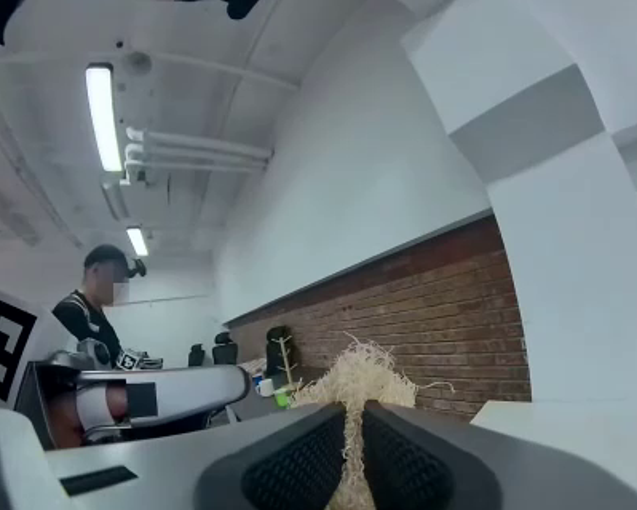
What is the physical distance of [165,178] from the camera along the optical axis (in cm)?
272.7

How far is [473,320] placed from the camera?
82.2 cm

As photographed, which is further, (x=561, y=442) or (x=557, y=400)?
(x=557, y=400)

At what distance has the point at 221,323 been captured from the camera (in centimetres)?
470.1

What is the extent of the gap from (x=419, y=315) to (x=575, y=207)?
0.787m

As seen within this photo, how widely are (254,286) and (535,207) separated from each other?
2588 millimetres

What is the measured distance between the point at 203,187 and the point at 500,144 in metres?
3.266

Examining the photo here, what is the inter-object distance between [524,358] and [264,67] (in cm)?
239.0

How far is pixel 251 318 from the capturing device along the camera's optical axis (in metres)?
3.300

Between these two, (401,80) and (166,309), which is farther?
(166,309)

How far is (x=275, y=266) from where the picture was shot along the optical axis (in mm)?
2159

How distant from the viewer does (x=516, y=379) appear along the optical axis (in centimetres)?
64.5

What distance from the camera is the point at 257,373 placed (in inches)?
90.93

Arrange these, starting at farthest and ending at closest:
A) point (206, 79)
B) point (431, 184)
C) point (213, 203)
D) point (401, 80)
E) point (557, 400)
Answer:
point (213, 203) > point (206, 79) > point (401, 80) > point (431, 184) > point (557, 400)

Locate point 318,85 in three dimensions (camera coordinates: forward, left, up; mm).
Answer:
(1579, 29, 1200)

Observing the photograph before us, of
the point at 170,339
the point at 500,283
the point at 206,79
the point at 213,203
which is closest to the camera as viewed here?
the point at 500,283

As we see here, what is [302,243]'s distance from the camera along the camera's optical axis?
172.5cm

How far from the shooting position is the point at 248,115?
6.919ft

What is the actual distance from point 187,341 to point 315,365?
3864 millimetres

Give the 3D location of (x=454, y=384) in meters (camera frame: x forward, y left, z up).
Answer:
(0.870, -0.594, -0.569)

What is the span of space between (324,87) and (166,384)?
1.840m

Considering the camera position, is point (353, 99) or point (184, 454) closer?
point (184, 454)

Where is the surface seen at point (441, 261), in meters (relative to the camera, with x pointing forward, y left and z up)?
(0.957, -0.526, -0.019)
